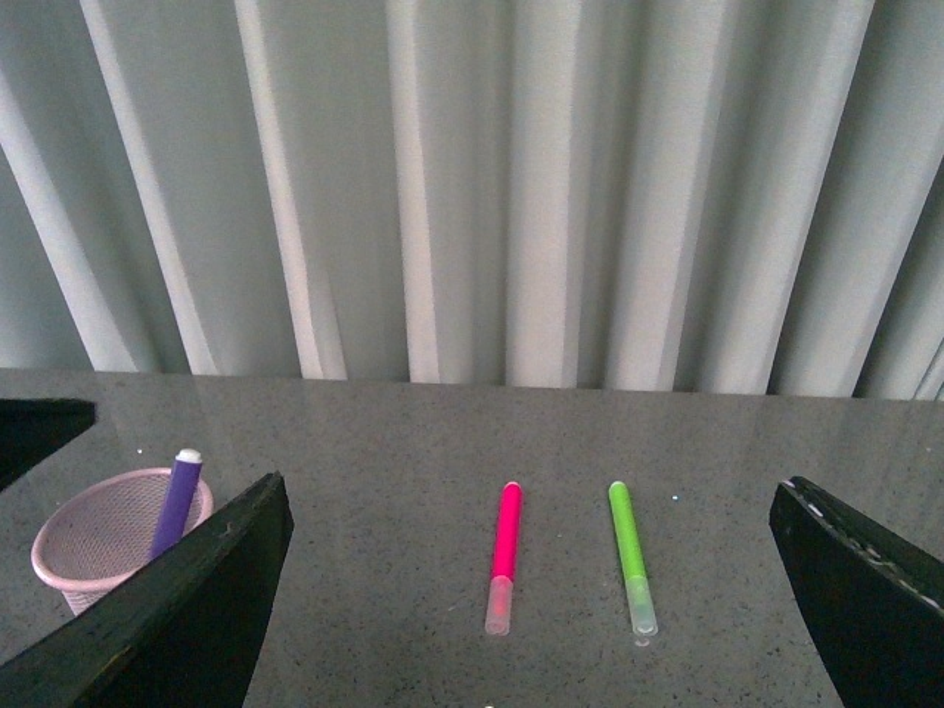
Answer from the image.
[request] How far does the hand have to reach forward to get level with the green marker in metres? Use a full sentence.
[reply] Along where the gripper points, the separation between its tips and the green marker is 0.233 meters.
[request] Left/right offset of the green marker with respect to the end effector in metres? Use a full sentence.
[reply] In the left-right direction, the green marker is displaced from the claw by 0.105 meters to the right.
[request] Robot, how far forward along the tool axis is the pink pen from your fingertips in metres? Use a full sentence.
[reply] In the gripper's forward direction, the gap from the tips to the pink pen measures 0.261 meters.
